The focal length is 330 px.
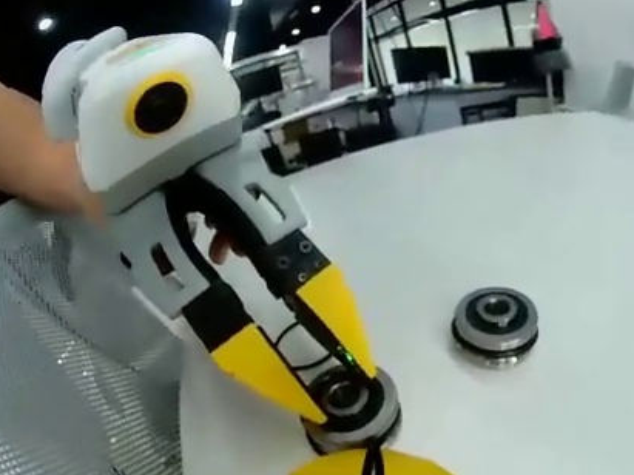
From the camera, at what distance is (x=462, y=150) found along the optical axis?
47.6 centimetres

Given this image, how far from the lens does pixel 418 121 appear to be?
2134 mm

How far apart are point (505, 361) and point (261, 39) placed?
522.2 centimetres

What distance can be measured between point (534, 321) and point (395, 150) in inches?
19.19

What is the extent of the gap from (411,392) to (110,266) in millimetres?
265

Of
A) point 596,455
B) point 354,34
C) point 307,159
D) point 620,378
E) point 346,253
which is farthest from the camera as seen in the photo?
point 307,159

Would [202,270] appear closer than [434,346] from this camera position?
Yes

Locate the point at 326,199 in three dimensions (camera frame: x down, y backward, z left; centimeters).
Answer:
(-4.7, -40.4, -1.1)

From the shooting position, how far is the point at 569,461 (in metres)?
0.072

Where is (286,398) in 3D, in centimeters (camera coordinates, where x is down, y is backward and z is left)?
(6.0, -11.2, 1.3)

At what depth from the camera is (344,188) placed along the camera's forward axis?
422 millimetres

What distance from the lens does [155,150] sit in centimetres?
9.8

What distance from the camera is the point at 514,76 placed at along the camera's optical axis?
2333 millimetres

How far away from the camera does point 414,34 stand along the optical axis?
12.091ft

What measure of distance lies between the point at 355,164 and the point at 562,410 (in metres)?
0.480

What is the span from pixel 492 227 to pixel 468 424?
179 millimetres

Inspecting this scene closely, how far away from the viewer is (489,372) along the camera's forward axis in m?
0.126

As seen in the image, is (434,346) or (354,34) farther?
(354,34)

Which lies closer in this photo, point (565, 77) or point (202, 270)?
point (202, 270)

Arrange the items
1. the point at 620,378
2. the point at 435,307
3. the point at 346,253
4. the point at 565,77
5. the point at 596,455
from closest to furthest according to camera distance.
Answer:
the point at 596,455 < the point at 620,378 < the point at 435,307 < the point at 346,253 < the point at 565,77

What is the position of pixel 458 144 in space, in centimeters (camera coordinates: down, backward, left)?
(-17.0, -51.5, -23.8)

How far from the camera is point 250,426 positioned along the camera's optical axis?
0.141 metres

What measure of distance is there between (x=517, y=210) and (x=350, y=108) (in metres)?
0.542
